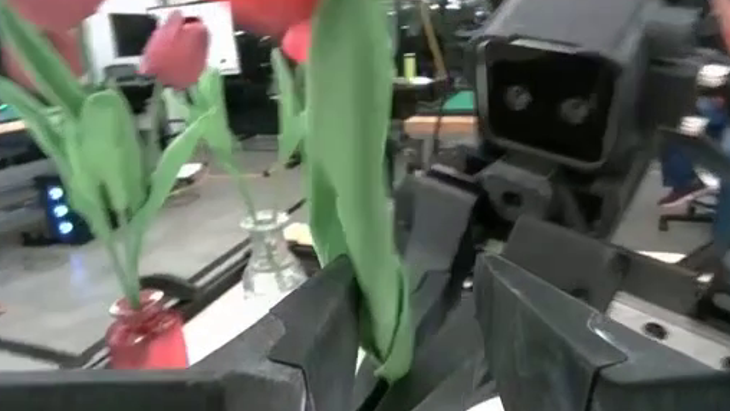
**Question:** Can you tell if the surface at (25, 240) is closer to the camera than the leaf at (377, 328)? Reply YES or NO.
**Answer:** NO

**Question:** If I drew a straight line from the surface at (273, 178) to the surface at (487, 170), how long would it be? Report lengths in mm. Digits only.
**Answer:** 4253

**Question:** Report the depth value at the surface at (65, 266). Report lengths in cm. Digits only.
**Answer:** 285.6

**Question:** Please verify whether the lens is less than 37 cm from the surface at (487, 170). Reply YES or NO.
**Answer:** YES

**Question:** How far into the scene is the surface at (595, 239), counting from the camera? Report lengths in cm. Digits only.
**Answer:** 13.5

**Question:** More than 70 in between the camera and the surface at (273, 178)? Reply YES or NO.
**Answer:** YES

